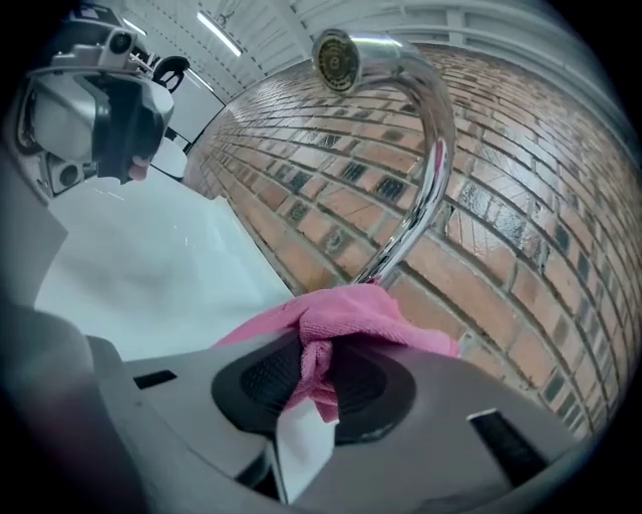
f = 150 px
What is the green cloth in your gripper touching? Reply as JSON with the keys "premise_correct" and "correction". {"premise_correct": false, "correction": "The cloth in my gripper is pink, not green; it is at the base of the faucet."}
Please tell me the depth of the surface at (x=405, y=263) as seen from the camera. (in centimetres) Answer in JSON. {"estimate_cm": 18.2}
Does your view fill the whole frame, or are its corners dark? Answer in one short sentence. The corners of the frame are dark, as in a fisheye view.
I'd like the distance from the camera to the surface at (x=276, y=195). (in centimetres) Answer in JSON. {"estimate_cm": 33.2}
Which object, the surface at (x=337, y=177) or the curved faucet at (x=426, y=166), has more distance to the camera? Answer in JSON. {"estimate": "surface at (x=337, y=177)"}
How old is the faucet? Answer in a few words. Can't tell from the photo.
